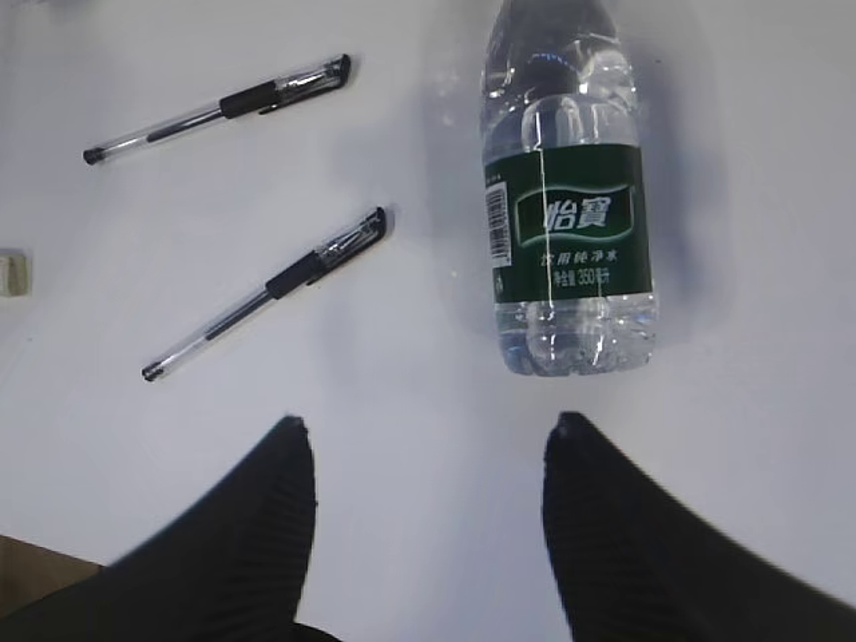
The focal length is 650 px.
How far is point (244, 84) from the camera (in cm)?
32.3
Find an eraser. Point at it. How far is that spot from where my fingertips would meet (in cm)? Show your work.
Where the fingertips would meet: pixel (424, 434), depth ~ 12.1 cm
Eraser: pixel (14, 264), depth ~ 35.8 cm
Ahead = object depth - fingertip depth = 35.8 - 12.1 = 23.7 cm
Right of the fingertips ~ -22.4 cm
Down from the fingertips ~ -4.3 cm
Distance = sqrt(ahead**2 + right**2 + down**2) = sqrt(23.7**2 + (-22.4)**2 + (-4.3)**2) = 32.9 cm
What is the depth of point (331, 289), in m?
0.314
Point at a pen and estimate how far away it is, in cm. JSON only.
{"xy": [274, 94], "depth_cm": 31.2}
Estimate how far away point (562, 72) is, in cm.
23.2
